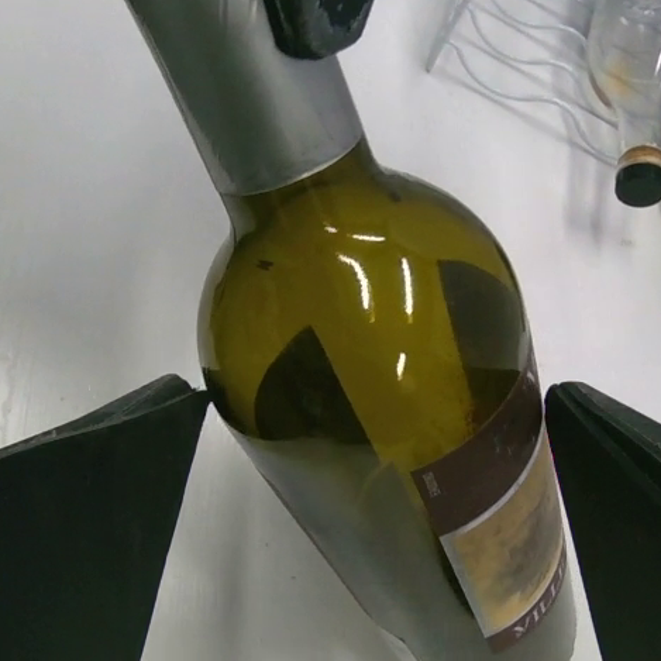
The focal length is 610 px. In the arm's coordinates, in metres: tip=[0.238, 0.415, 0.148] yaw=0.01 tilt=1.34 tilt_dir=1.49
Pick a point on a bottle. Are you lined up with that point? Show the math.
Bottle: at (367, 361)
Going straight down, the gripper lands at: (371, 394)
Offset right in the picture ≈ -0.015 m
Offset up in the picture ≈ -0.008 m, ignoring height (the point only appears above the landing spot because of the viewpoint)
Picture right, in the arm's axes = (cos(yaw), sin(yaw)) = (cos(0.01), sin(0.01)) = (1.000, 0.010)
Picture up, in the arm's axes = (-sin(yaw), cos(yaw)) = (-0.010, 1.000)
Move = offset right * picture right + offset up * picture up = -0.015 * (1.000, 0.010) + (-0.008) * (-0.010, 1.000) = (-0.015, -0.008) m
Target = tip + move = (0.238, 0.415) + (-0.015, -0.008) = (0.223, 0.407) m
Length of the move = sqrt((-0.015)^2 + (-0.008)^2) = 0.017 m
Lined up (within 0.02 m)? 0.017 < 0.02, so yes
